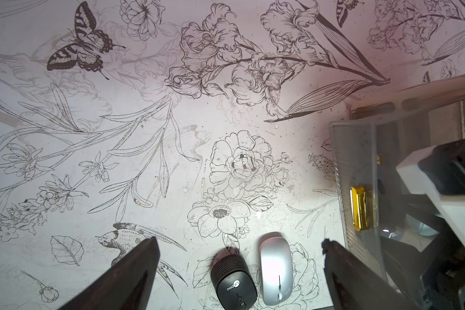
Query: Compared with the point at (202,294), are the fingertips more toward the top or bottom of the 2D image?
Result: top
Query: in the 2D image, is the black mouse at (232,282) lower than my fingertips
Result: yes
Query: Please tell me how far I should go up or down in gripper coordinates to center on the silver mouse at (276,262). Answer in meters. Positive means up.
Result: -0.19
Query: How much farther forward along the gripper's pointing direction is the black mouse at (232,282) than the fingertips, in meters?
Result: 0.09
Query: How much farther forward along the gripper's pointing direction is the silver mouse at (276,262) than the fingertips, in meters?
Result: 0.12
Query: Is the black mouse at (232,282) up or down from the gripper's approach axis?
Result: down
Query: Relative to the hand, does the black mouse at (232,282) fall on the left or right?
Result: left
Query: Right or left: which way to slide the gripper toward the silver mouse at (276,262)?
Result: right
